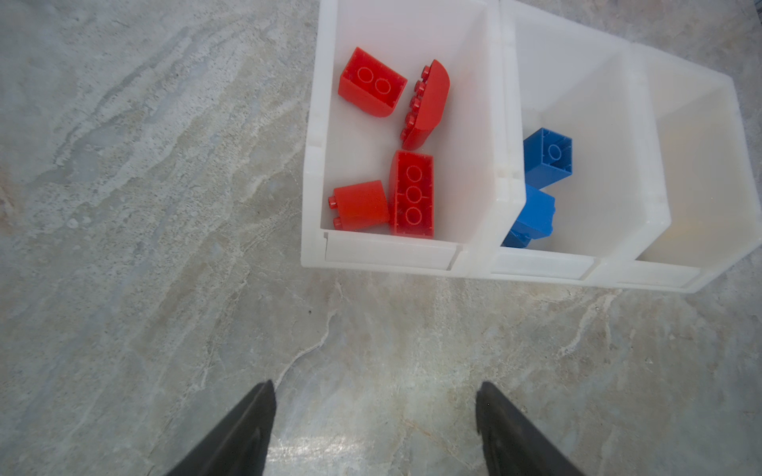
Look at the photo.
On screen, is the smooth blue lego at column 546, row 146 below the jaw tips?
no
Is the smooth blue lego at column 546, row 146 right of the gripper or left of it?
right
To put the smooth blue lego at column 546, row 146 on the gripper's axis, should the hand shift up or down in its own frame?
up
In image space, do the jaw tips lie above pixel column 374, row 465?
yes
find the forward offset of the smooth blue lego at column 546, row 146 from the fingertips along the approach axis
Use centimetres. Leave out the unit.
17.3
